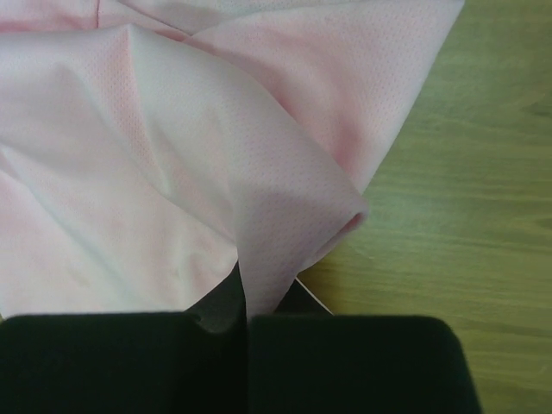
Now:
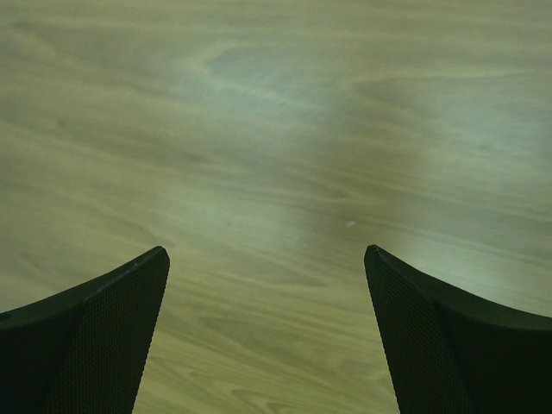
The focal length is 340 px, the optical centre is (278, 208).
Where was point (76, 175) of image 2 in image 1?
out of view
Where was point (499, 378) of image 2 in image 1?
on the gripper
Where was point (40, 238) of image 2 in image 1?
out of view
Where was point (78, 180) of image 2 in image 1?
out of view
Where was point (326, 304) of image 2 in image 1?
hidden
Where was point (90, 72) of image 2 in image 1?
out of view
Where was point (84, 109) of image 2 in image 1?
out of view
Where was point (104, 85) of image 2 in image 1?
out of view
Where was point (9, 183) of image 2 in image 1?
out of view
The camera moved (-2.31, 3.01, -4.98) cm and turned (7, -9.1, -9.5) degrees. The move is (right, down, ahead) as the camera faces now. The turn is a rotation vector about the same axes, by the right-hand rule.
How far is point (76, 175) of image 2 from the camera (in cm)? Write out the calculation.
Match in image 1: out of view, so can't triangulate
Estimated depth: about 30.6 cm
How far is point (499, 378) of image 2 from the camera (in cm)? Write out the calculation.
Match in image 1: it moves with the camera, so can't triangulate
Estimated depth: about 6.0 cm
